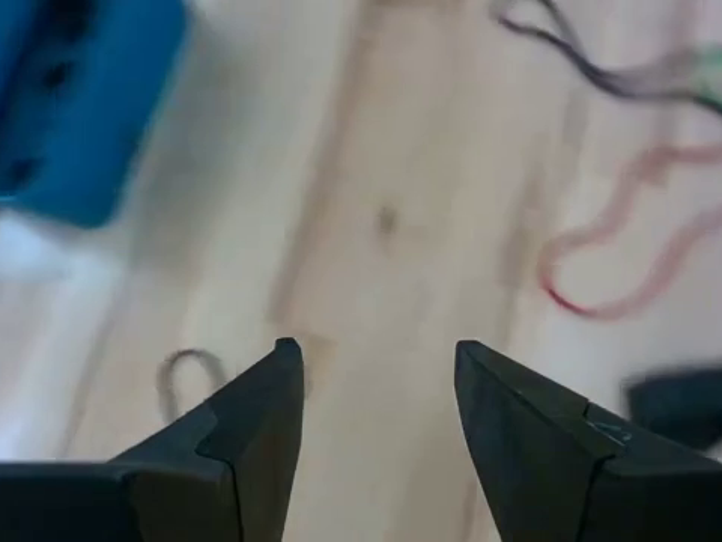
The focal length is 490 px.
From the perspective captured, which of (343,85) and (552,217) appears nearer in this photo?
(552,217)

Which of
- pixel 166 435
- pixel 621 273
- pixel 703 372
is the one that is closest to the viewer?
pixel 166 435

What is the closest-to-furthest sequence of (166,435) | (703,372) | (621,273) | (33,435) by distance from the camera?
1. (166,435)
2. (703,372)
3. (621,273)
4. (33,435)

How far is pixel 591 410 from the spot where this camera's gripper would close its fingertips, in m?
0.047

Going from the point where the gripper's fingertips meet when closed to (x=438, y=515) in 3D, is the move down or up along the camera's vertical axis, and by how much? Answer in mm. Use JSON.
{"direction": "down", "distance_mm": 90}

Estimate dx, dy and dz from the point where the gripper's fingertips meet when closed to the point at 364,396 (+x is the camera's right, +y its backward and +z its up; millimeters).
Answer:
(-3, -127, -41)

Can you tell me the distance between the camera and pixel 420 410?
23.1 centimetres

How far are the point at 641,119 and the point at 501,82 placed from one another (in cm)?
7.1

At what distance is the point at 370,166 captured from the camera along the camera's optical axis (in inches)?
10.52

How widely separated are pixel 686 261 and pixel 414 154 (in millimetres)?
138

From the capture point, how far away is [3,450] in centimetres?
26.1

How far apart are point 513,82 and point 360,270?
131 mm

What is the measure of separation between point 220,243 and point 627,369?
21.3cm

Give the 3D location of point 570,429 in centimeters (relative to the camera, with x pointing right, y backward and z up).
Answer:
(2.8, -6.7, -2.1)

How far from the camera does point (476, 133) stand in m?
0.262

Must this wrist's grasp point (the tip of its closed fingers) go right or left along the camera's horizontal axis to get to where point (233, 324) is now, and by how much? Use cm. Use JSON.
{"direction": "left", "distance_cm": 7.3}

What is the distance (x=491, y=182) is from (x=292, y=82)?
0.433 ft

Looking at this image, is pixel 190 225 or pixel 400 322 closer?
pixel 400 322

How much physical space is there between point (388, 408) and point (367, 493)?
0.130 feet

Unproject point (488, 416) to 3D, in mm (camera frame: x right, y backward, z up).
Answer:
(23, -89, -26)

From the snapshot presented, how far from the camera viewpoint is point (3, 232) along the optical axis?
0.983ft

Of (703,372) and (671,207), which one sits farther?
(671,207)

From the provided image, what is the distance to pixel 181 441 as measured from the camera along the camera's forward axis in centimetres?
6.1

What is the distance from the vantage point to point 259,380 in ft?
0.271

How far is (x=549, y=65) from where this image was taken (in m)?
0.264

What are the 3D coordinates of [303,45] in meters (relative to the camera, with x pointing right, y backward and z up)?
(-0.036, -0.295, 0.137)

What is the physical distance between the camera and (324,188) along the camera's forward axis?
269 mm
